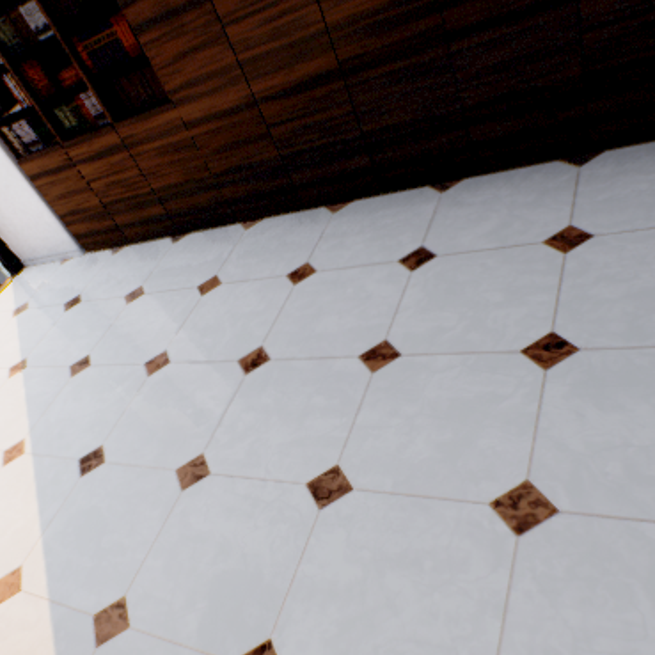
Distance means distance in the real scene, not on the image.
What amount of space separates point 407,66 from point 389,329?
4.90 ft

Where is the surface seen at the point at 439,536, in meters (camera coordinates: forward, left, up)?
(1.94, -0.39, -0.74)

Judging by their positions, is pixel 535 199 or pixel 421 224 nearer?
pixel 535 199

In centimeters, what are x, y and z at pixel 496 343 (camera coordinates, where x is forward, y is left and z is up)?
(256, -73, -9)

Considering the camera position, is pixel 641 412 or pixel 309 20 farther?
pixel 309 20

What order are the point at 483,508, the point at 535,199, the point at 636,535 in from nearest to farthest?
the point at 636,535
the point at 483,508
the point at 535,199

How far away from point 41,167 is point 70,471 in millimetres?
2936

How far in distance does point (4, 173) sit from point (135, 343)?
7.98 ft

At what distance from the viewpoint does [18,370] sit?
418cm

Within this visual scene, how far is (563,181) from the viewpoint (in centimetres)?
329

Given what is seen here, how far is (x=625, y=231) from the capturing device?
2.80 m

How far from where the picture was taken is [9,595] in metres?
2.45

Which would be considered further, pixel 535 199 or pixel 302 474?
pixel 535 199

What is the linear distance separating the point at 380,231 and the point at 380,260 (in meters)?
0.31

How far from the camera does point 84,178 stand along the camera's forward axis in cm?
474

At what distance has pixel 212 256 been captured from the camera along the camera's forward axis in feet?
14.1

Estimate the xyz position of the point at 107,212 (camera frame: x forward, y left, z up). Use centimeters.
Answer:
(492, 189, 96)

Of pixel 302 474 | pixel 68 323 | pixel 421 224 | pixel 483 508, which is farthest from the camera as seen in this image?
pixel 68 323

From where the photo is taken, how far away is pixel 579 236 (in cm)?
289

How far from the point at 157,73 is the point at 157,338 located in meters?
1.70

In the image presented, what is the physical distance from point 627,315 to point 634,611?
1235 millimetres

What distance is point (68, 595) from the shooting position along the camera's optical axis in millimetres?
2326

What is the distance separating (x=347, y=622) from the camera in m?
1.81
